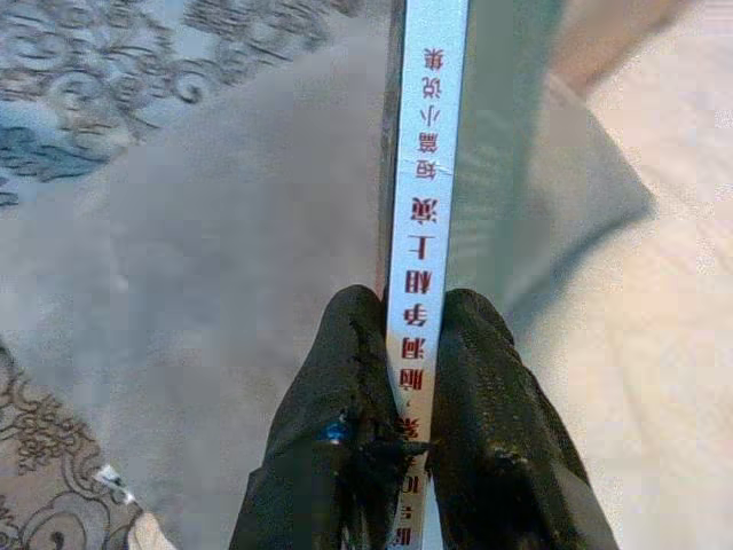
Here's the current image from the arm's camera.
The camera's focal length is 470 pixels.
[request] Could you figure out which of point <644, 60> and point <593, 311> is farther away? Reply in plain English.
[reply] Ranking point <644, 60> and point <593, 311> by depth, the farther comes out as point <644, 60>.
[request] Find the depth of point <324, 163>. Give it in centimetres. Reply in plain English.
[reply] From the viewpoint of this photo, point <324, 163> is 23.4 centimeters away.
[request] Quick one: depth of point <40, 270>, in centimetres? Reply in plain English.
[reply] The distance from the camera to point <40, 270> is 22.0 centimeters.
